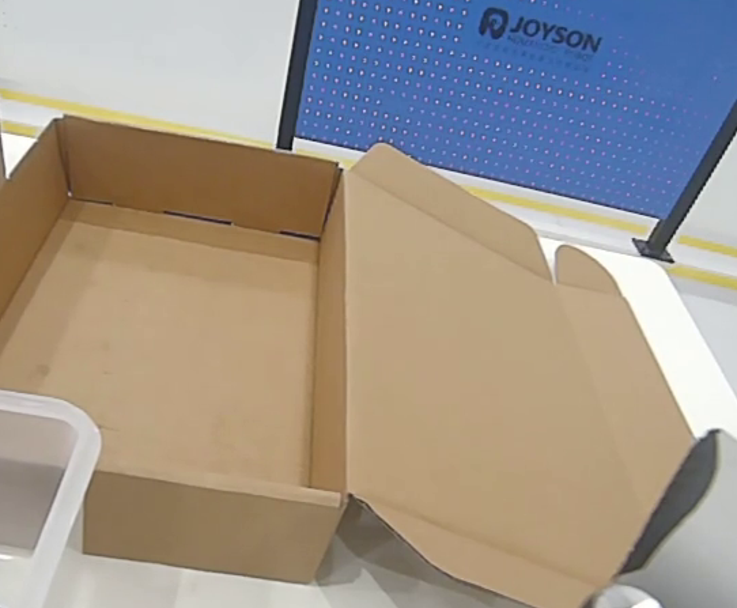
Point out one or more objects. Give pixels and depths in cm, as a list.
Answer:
- bin [70, 434]: 22.4 cm

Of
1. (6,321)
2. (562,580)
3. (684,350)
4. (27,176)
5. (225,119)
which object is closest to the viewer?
(562,580)

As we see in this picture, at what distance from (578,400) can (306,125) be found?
7.291ft

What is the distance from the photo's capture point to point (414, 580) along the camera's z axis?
12.37 inches

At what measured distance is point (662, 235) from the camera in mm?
2710

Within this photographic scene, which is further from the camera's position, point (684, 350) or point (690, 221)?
point (690, 221)

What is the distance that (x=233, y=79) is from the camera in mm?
2421

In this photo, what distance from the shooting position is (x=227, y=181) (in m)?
0.517

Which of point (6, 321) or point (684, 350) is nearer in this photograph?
point (6, 321)

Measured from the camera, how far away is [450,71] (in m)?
2.418

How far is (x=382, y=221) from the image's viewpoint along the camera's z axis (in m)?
0.477

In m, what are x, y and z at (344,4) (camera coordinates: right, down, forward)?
(-0.083, -0.947, 2.300)

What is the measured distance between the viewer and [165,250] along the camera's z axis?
1.595 feet

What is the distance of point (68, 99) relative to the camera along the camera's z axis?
2448mm

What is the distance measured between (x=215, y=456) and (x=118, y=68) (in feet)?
7.821

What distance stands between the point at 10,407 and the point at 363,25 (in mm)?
2314

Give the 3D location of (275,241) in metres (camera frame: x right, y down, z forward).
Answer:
(-0.074, -0.049, 0.534)

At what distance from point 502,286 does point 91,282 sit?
0.972ft
